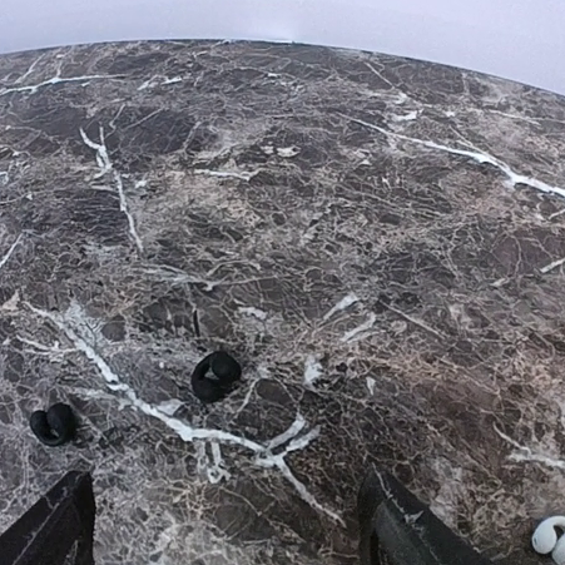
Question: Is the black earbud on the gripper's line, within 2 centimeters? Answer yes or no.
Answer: no

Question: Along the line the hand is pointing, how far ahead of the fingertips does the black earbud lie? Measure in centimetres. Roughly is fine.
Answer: about 11 centimeters

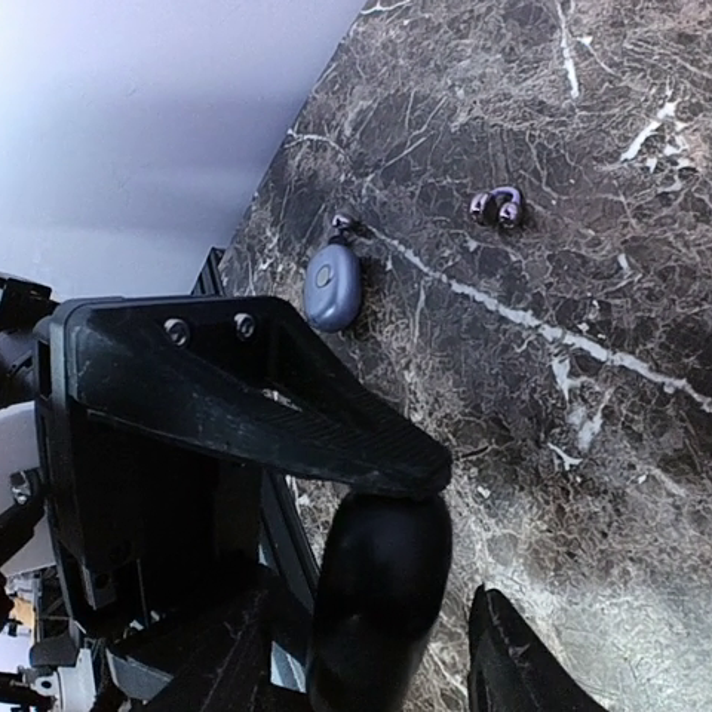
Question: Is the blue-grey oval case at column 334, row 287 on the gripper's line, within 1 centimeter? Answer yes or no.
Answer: no

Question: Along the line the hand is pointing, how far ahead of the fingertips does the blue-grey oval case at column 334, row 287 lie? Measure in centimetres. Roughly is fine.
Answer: about 26 centimeters

